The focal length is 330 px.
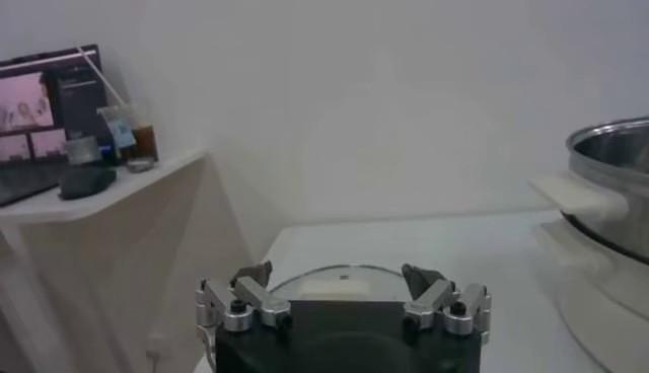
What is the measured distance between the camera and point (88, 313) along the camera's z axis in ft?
3.653

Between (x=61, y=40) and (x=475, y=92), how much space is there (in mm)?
939

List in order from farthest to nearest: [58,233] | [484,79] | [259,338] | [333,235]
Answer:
1. [58,233]
2. [333,235]
3. [484,79]
4. [259,338]

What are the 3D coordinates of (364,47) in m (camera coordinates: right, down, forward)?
(0.075, -0.273, 0.645)

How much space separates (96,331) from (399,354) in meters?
1.369

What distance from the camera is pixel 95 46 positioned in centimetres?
74.0

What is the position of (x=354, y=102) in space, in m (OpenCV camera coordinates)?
(0.058, -0.175, 0.686)

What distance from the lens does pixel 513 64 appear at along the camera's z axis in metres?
0.600

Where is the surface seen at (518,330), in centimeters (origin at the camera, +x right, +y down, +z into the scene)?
(24.2, 17.9, 41.5)

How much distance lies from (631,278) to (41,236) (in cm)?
137.5

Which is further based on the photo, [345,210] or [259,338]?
[345,210]

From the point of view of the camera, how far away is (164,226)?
911 millimetres

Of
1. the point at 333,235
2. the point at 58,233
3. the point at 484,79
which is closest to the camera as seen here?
the point at 484,79

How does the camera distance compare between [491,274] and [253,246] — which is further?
[253,246]

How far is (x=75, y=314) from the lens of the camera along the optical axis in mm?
1131

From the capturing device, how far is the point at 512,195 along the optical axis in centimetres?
68.1

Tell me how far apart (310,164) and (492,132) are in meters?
0.379

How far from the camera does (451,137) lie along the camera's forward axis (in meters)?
0.668

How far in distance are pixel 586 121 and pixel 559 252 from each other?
16.32 inches

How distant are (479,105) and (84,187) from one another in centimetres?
70.4

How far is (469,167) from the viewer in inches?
26.80

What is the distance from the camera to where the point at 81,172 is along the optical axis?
0.547m

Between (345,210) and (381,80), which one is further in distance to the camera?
(345,210)
